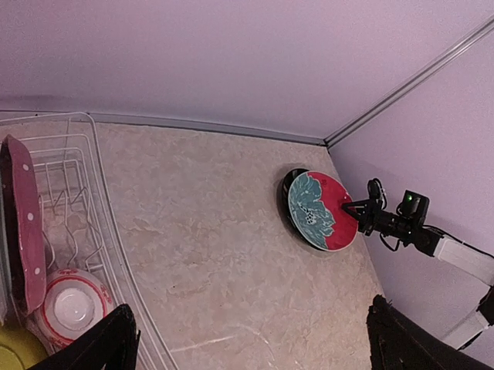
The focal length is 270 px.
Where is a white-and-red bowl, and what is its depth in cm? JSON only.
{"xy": [73, 304], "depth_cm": 23.6}
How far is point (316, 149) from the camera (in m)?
0.86
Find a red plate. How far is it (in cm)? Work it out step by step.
Pixel: (320, 212)
Opposite edges: (309, 171), (333, 252)
Span in pixels = sqrt((333 - 309)**2 + (252 - 171)**2) = 84 px
Actual span ~ 21.5 cm
Distance = focal length * actual span / span in pixels = 270 * 21.5 / 84 = 69.1 cm
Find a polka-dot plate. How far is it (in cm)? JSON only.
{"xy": [23, 223], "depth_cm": 16.3}
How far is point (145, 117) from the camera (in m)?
0.52
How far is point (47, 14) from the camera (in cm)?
24.3
